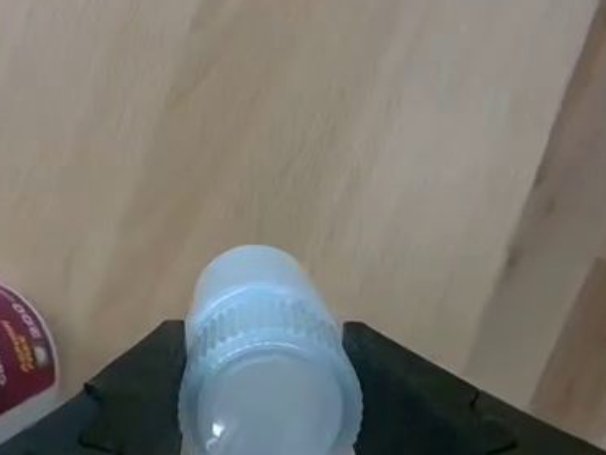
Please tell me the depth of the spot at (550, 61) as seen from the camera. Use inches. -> About 7.4 inches.
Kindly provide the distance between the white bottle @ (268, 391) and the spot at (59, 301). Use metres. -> Straight line: 0.118 metres.
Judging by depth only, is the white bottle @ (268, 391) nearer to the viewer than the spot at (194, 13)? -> Yes
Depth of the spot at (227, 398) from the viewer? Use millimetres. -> 83 millimetres from the camera.
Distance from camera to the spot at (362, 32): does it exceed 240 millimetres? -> No
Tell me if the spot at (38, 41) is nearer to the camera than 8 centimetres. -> No
